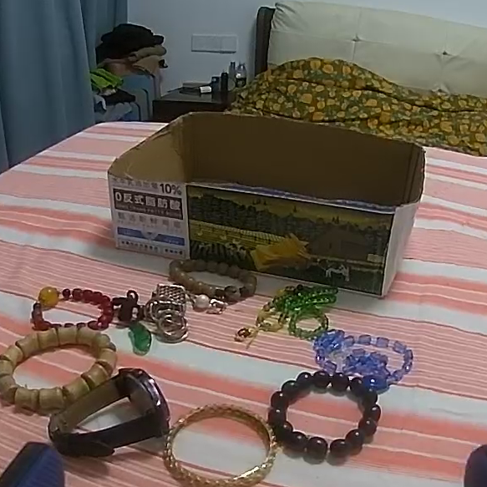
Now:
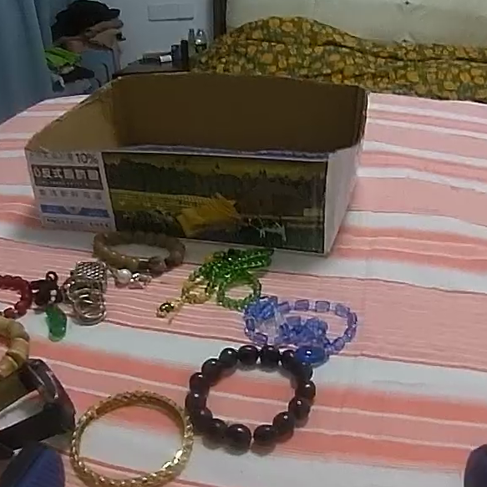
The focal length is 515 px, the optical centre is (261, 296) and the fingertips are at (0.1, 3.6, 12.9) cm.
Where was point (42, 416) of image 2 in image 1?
[139, 421]
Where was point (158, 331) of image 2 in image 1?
[237, 353]
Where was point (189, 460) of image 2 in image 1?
[273, 466]
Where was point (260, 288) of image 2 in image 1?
[327, 322]
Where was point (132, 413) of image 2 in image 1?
[218, 424]
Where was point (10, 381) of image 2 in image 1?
[105, 387]
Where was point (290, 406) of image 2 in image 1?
[360, 425]
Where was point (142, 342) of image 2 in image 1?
[223, 361]
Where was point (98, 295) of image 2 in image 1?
[180, 316]
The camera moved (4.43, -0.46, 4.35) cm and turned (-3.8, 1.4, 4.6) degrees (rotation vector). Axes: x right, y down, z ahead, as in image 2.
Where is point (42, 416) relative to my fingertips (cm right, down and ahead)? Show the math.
Match in image 1: (139, 421)
Lens distortion: too large to triangulate
Depth by eye ≈ 24.5 cm
Right of the camera ≈ -11.4 cm
Down from the camera ≈ 6.2 cm
Offset = (right, down, depth) − fingertips = (-11.4, 6.2, 24.5) − (0.1, 3.6, 12.9) = (-11.5, 2.6, 11.6) cm
Would the fingertips close on that exact spot? no
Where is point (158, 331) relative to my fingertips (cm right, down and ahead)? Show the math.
Match in image 1: (237, 353)
Lens distortion: small
With the camera's turn undone = (237, 353) rotated by (3.8, -1.4, -4.6) degrees = (228, 321)
Disparity in x = 228 − 158 = 70 px
Pixels from centre = 228 − 261 = -33 px
Depth = (focal length × move right − pixels from centre × move ahead) / disparity = (515 × 4.43 − (-33) × 4.35) / 70 = (2281.45 − (-143.55)) / 70 = 2425 / 70 = 34.6 cm
Right of the camera ≈ -7.1 cm
Down from the camera ≈ 2.4 cm
Offset = (right, down, depth) − fingertips = (-7.1, 2.4, 34.6) − (0.1, 3.6, 12.9) = (-7.2, -1.2, 21.7) cm
Would the fingertips close on that exact spot? no
